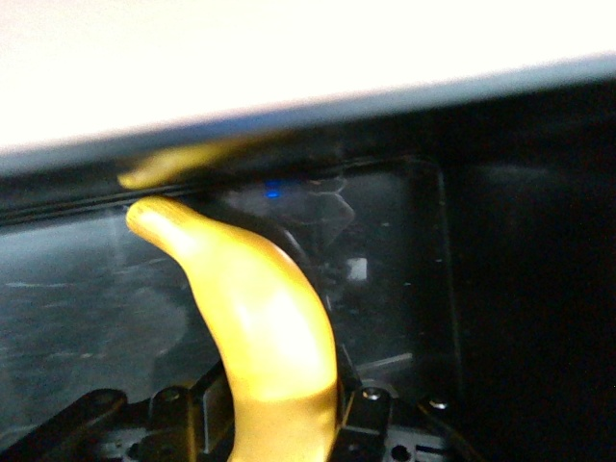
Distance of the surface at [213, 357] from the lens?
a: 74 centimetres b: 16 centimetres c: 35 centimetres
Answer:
b
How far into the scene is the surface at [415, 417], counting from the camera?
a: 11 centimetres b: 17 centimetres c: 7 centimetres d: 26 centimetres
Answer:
a
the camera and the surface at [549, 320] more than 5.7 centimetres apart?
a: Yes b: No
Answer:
a
